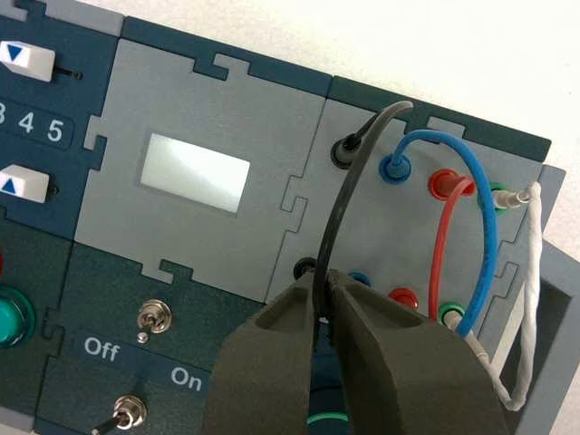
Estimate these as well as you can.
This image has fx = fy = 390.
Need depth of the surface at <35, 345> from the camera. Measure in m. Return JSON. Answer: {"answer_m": 0.200}
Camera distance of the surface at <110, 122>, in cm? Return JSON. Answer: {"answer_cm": 18.2}
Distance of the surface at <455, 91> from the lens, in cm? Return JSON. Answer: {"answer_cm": 23.9}
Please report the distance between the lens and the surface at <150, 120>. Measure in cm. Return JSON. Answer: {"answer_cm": 18.0}
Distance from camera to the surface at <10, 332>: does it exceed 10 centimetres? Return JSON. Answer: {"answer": true}
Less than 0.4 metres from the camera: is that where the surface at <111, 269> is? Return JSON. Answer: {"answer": true}
